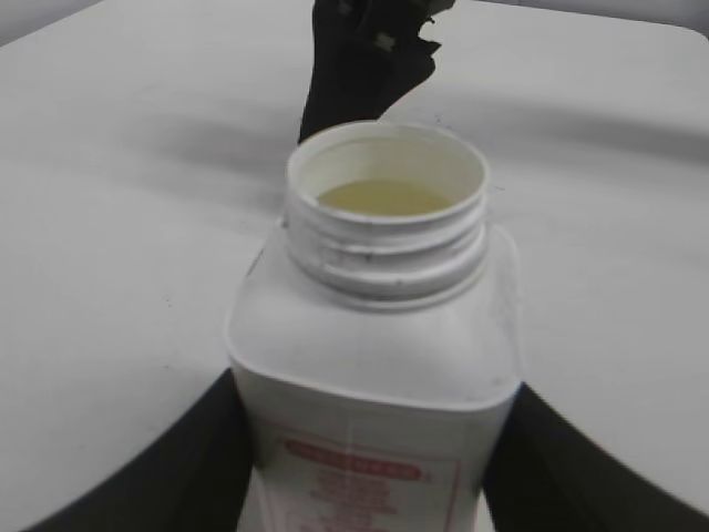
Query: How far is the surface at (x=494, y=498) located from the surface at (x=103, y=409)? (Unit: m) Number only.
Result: 0.138
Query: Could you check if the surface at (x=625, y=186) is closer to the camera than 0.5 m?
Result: Yep
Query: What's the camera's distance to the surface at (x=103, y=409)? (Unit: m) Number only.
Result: 0.188
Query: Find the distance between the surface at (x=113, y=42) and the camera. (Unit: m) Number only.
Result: 0.457
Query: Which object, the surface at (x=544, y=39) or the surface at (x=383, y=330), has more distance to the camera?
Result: surface at (x=544, y=39)
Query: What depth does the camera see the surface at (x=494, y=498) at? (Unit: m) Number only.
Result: 0.108
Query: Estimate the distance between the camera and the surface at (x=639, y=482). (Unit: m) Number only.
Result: 0.077
